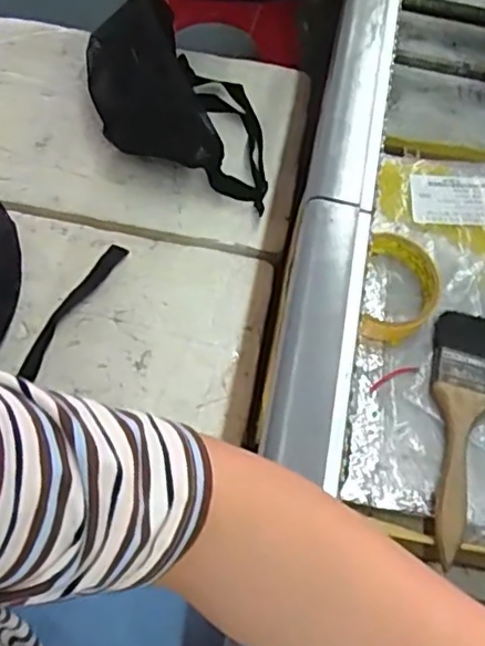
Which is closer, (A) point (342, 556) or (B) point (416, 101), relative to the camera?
(A) point (342, 556)

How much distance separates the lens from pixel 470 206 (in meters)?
0.597

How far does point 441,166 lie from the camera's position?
611 mm

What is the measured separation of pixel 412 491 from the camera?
506 mm

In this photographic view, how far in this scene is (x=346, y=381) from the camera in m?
0.442

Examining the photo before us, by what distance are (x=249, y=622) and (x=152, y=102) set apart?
525 mm

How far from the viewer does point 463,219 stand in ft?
1.949

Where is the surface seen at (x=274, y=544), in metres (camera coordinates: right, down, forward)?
(0.015, 0.108, 0.344)

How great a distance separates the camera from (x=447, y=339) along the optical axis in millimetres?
545

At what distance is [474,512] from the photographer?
508 mm

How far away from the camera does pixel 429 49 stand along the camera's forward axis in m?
0.708

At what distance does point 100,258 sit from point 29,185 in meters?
0.128

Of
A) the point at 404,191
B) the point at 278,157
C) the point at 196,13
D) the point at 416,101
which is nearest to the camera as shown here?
the point at 404,191

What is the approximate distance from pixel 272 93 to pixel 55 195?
0.301 m

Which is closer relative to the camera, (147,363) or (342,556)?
(342,556)

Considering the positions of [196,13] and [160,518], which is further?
[196,13]

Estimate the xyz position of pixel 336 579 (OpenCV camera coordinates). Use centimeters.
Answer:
(4.6, 12.4, 34.3)

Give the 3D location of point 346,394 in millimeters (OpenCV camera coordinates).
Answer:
(68, 44, 441)

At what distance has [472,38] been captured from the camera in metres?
0.704

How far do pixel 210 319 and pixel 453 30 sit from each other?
16.57 inches

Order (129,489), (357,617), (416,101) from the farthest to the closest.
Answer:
(416,101) > (357,617) > (129,489)

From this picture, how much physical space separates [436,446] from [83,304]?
375 millimetres

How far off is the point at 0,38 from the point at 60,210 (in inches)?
10.26
